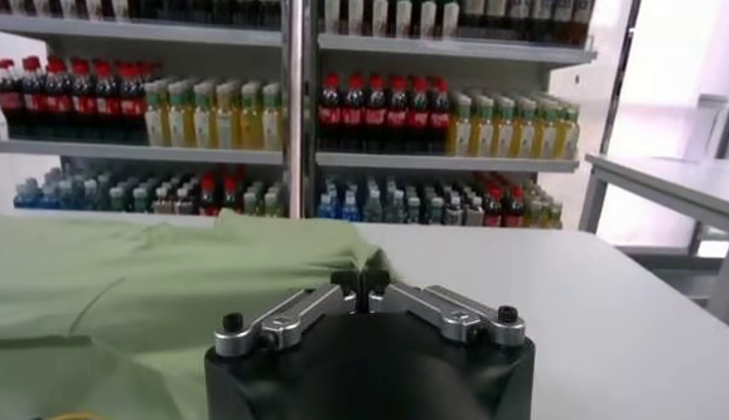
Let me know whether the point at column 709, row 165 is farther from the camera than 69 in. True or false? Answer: false
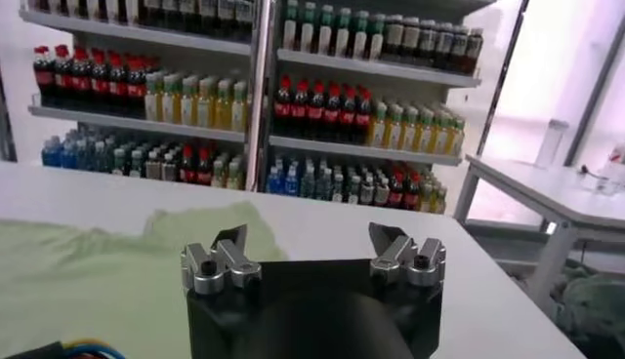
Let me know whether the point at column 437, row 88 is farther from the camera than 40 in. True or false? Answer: true
